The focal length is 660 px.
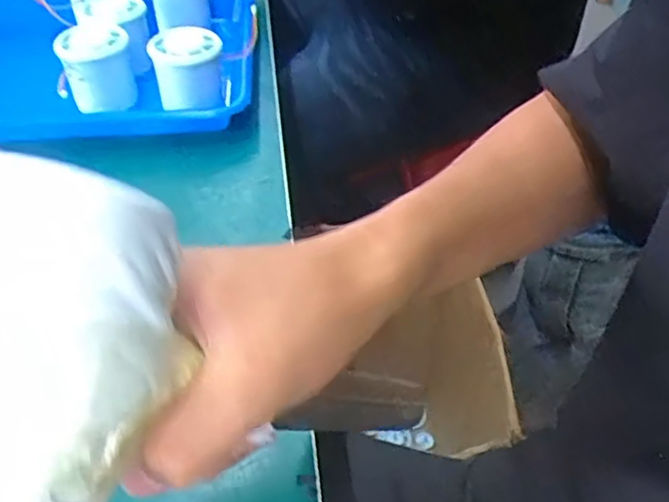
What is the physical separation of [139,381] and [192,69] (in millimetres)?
394

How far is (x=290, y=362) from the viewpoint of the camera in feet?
0.683

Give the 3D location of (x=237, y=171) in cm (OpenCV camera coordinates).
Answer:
(-7.2, -5.9, 48.9)

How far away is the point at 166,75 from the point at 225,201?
0.128 m

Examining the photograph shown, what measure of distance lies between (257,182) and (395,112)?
0.503 metres

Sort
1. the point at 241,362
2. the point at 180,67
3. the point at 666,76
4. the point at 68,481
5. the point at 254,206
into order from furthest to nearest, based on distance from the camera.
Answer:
1. the point at 180,67
2. the point at 254,206
3. the point at 666,76
4. the point at 241,362
5. the point at 68,481

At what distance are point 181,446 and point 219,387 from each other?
0.064 ft

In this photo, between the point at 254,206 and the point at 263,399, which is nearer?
the point at 263,399

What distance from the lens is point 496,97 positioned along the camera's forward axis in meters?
1.027

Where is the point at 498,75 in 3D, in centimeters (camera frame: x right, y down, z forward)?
(24.8, -26.6, 99.3)

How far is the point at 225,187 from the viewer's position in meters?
0.474

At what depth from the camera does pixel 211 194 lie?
1.530 feet

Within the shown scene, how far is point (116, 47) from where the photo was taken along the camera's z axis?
0.531 meters

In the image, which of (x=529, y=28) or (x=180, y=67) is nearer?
(x=180, y=67)

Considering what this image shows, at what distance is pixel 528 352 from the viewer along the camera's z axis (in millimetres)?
977

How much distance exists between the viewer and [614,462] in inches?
12.56

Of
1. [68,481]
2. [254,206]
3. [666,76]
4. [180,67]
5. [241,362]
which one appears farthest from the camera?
[180,67]

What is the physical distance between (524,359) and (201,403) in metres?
0.875

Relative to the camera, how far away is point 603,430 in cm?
32.2

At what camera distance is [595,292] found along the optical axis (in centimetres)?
84.2

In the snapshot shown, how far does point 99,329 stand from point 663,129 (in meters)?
0.269

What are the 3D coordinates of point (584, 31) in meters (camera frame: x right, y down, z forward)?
(0.389, -0.341, 1.020)

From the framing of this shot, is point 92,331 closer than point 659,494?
Yes
